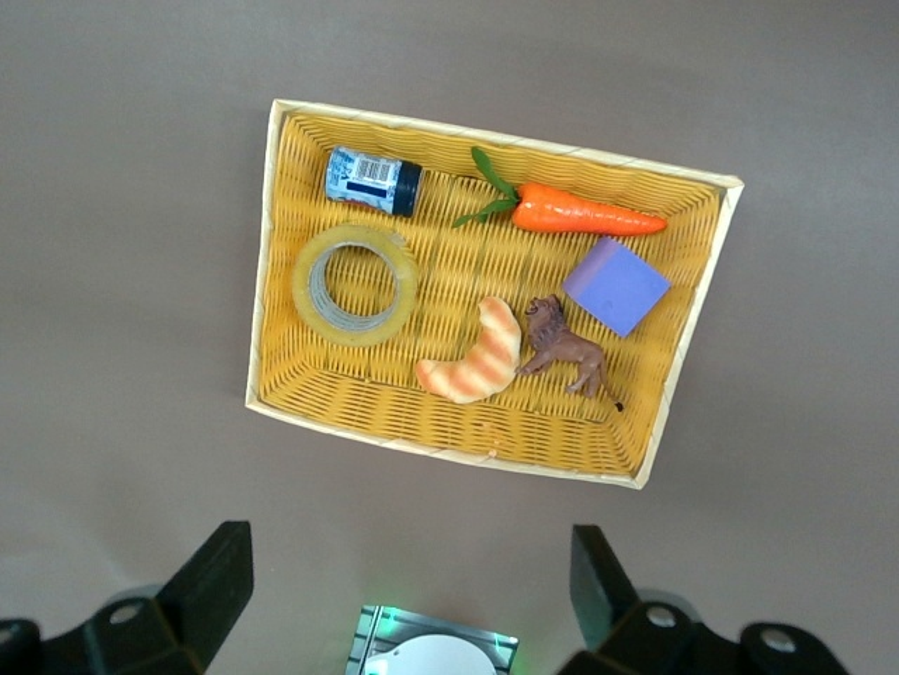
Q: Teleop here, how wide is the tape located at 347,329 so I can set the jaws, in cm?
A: 10.9 cm
